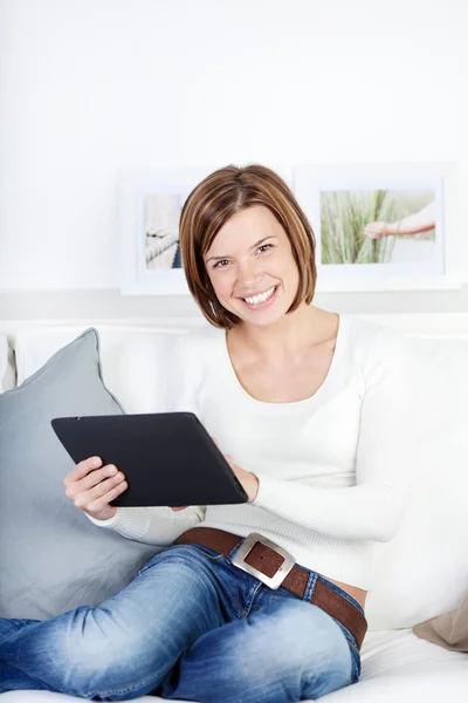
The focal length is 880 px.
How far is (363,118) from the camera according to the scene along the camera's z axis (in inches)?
86.4

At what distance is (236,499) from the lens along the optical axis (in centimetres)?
132

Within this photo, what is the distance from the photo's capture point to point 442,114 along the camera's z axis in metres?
2.18

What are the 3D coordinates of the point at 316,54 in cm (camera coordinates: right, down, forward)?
(21, -74, 220)

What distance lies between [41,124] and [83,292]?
0.43 metres

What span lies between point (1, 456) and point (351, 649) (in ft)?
2.33

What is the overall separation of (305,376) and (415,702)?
648 millimetres

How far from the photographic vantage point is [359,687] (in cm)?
128

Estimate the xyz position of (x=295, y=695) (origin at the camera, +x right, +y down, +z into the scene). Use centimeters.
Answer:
(9, 50, 128)

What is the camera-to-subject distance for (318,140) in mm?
2195

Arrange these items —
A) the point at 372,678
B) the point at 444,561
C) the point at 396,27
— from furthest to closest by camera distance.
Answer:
the point at 396,27, the point at 444,561, the point at 372,678

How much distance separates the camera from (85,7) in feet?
7.25

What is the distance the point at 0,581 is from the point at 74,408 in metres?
0.34

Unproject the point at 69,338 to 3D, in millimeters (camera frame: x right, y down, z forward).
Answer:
(-353, -29, 1897)

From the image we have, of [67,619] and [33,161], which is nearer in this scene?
[67,619]

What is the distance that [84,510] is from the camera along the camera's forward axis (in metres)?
1.50

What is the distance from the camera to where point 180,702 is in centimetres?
130

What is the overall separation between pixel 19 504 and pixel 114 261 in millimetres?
818

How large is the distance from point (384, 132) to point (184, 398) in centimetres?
90

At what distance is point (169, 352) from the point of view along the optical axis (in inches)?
72.6

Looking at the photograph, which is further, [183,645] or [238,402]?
[238,402]

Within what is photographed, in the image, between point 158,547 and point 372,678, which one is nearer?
point 372,678

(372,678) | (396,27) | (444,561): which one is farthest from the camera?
(396,27)
